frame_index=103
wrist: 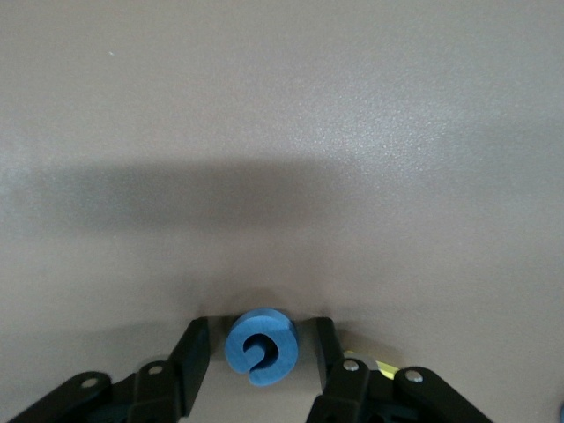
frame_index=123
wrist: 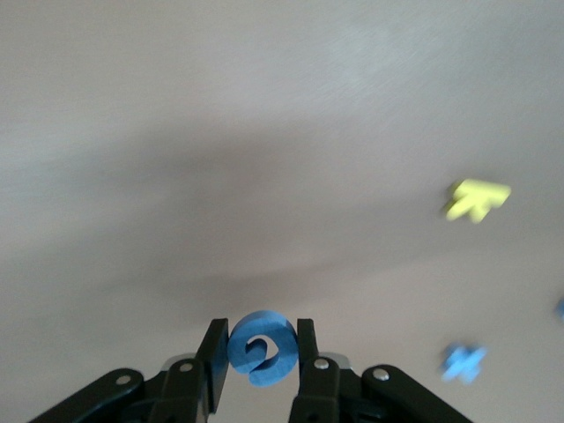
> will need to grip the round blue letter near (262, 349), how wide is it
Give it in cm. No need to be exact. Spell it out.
three centimetres
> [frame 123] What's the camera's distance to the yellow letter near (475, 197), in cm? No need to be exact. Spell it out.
twenty-one centimetres
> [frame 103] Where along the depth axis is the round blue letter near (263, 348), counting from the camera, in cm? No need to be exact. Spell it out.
fifteen centimetres
